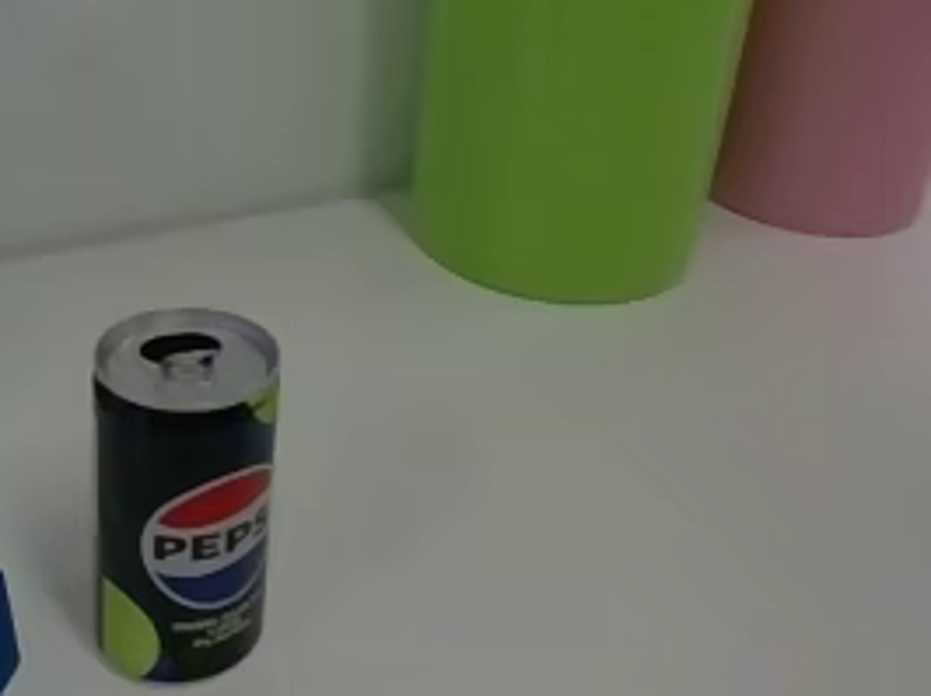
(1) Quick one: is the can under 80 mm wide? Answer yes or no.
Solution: yes
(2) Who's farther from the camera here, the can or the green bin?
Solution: the green bin
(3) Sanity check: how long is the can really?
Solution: 111 mm
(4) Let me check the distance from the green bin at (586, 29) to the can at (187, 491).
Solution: 299 mm
